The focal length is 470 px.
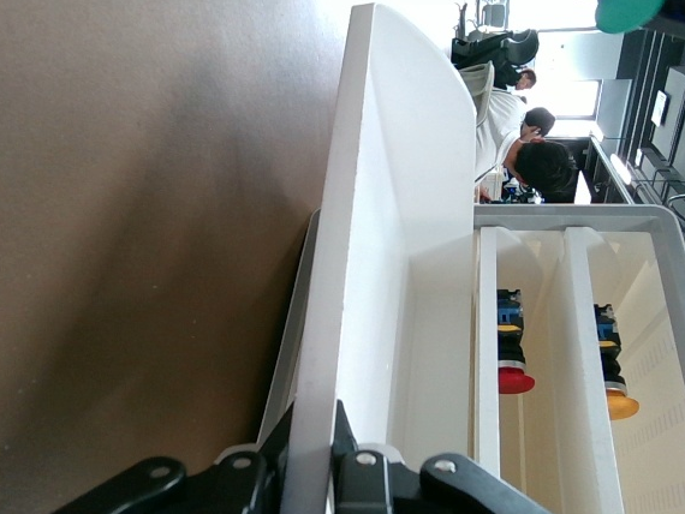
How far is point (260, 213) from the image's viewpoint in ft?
1.06

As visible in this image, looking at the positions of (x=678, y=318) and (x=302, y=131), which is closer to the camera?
(x=678, y=318)

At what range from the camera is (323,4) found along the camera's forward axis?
1.310 feet

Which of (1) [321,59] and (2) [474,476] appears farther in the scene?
(1) [321,59]

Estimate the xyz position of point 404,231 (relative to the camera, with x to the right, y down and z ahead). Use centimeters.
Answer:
(4.8, -2.0, 35.8)

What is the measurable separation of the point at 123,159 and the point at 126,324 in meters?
0.07

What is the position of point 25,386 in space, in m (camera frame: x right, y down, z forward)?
(-0.111, 0.045, 0.164)

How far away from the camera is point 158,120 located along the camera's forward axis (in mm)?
216

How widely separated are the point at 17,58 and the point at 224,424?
231 mm

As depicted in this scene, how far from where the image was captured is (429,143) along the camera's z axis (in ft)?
1.01

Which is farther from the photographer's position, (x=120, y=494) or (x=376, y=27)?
(x=376, y=27)

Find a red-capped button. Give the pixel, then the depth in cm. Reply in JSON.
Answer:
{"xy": [511, 347], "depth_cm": 35.6}

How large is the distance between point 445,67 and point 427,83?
0.044ft

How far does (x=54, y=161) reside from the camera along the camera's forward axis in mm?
167

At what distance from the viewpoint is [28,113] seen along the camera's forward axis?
0.510 feet

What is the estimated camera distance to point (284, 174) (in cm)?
35.4

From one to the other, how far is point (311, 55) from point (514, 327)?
10.82 inches

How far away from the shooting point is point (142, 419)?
0.737 feet
